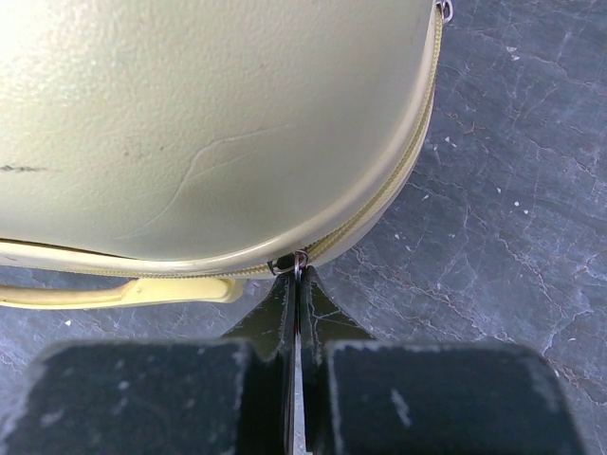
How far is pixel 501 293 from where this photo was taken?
0.738ft

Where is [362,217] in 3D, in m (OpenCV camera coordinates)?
(0.021, -0.004, 0.130)

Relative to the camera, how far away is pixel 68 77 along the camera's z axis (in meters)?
0.067

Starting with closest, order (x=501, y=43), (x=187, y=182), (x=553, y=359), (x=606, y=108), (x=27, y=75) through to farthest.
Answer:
1. (x=27, y=75)
2. (x=187, y=182)
3. (x=553, y=359)
4. (x=606, y=108)
5. (x=501, y=43)

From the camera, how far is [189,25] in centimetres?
6.5

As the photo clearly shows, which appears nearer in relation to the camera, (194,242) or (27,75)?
(27,75)

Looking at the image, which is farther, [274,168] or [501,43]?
[501,43]

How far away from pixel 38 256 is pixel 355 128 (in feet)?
0.315

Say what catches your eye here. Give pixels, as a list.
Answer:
- yellow handle (114, 292)
- zipper (384, 199)

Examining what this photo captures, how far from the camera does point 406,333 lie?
0.757 ft

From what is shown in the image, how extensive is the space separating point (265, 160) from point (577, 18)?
28.4cm

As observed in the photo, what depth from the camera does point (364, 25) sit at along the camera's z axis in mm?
75

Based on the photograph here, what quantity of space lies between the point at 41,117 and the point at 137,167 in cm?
1.9

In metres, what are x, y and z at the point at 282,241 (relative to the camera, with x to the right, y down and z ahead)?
(-0.006, 0.004, 0.113)

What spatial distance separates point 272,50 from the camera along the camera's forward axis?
0.072 metres

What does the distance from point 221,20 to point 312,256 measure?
0.281ft

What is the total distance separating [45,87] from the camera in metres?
0.068

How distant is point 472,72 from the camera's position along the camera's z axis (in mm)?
256
